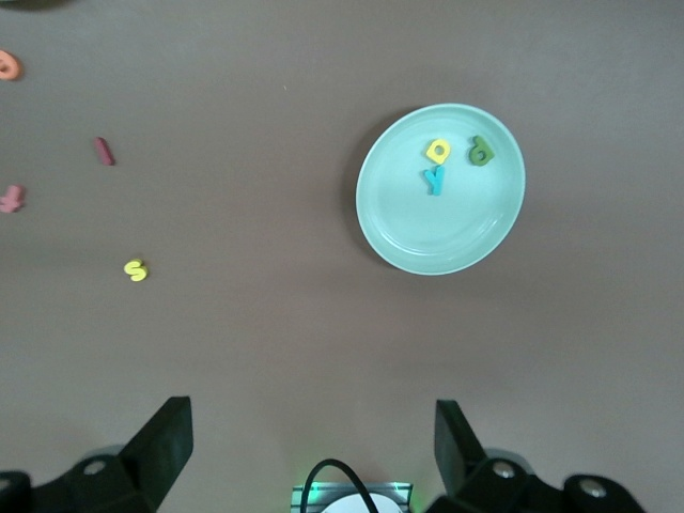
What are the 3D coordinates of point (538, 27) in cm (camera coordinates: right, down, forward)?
(20.9, -24.9, 44.2)

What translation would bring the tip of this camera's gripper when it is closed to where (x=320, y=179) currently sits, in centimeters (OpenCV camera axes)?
(-1.7, -15.1, 31.1)

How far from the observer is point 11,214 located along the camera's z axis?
45.0cm

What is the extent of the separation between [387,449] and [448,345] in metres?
0.203

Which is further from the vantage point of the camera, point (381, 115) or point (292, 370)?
point (292, 370)

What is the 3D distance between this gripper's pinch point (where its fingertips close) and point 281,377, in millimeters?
429

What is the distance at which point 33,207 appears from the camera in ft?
1.478

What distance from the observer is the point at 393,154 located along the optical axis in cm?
46.6

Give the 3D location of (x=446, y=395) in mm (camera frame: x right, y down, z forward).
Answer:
(152, 207, 619)

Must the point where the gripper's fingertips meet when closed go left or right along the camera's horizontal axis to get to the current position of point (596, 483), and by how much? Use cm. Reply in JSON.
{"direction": "right", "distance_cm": 6.9}

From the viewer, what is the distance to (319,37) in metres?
0.421

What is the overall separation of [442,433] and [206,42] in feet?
1.391

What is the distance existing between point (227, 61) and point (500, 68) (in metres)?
0.294

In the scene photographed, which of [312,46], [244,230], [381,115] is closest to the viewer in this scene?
[312,46]

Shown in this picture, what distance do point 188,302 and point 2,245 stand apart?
0.690 feet

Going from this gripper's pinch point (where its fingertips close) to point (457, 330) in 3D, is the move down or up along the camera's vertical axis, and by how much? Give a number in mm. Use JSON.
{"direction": "down", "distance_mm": 42}

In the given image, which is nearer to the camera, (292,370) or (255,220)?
(255,220)

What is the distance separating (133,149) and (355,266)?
0.931 feet

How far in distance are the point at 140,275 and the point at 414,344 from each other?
0.364 metres

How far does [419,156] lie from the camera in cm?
47.4

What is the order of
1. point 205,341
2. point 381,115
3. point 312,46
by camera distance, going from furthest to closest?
point 205,341, point 381,115, point 312,46

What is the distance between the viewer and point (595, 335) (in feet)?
1.997

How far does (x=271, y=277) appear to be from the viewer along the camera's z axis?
0.514 metres

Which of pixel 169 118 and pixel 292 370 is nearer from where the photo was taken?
pixel 169 118

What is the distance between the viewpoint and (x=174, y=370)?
0.549 m

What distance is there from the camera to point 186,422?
0.144 meters

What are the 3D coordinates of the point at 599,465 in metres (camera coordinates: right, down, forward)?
(0.447, 0.364, 0.719)
